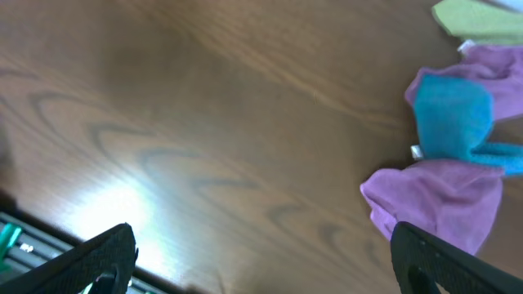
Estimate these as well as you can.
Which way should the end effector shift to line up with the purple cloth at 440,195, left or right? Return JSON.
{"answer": "right"}

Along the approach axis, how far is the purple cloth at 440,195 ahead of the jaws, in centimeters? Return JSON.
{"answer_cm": 27}

